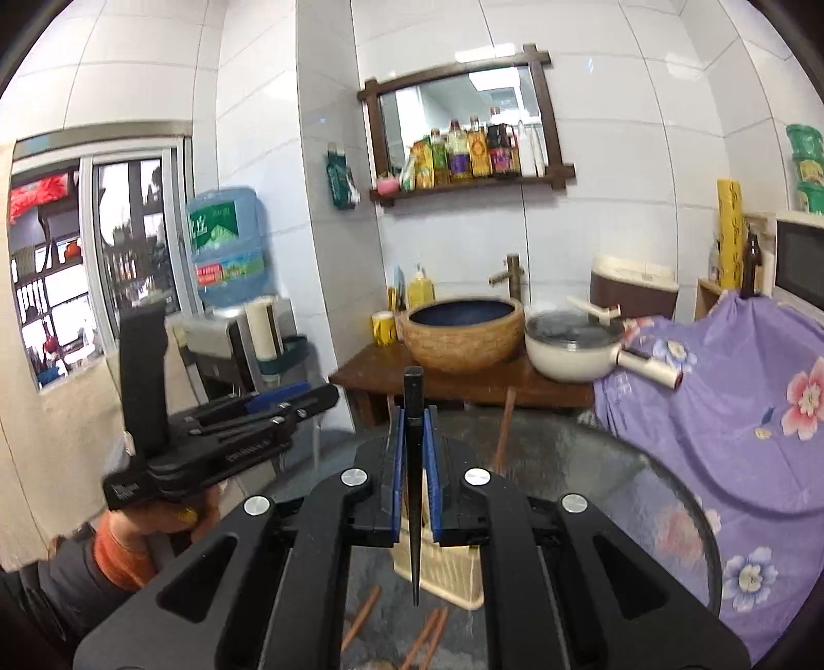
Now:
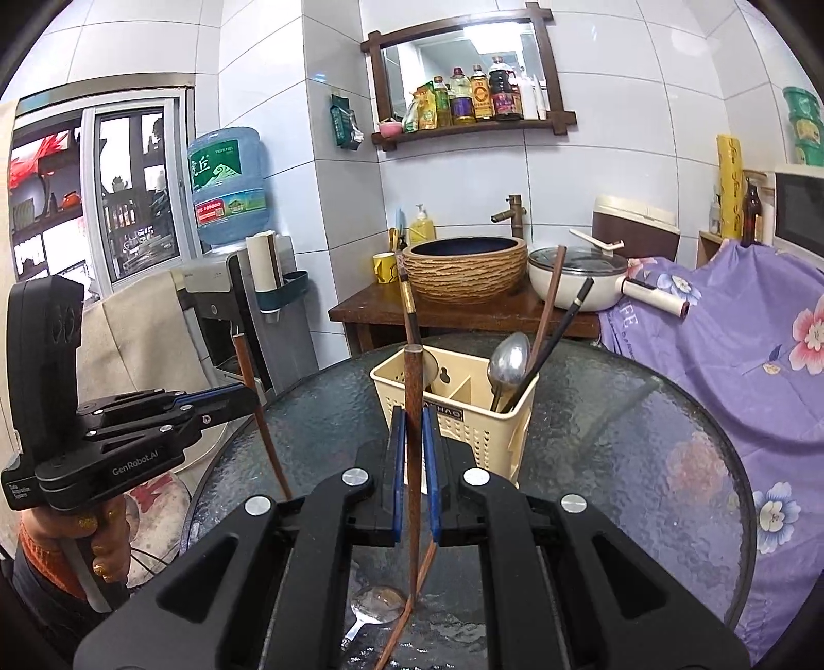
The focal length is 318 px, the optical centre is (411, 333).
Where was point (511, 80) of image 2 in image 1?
[509, 134]
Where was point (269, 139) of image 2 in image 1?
[266, 197]
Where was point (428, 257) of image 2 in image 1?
[425, 328]
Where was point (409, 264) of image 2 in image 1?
[406, 334]
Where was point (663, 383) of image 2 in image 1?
[649, 462]
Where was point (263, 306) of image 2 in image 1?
[264, 370]
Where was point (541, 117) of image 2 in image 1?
[539, 173]
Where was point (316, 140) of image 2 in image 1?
[313, 201]
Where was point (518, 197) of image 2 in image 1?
[516, 258]
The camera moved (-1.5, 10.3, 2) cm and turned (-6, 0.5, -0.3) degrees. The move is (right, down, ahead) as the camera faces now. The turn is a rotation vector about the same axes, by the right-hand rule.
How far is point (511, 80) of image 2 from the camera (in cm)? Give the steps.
Same point in image 1: (509, 134)
Lens distortion: too large to triangulate
Depth ≈ 77.0 cm
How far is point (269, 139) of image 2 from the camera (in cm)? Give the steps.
Same point in image 1: (266, 197)
Lens distortion: too large to triangulate
Depth ≈ 87.6 cm
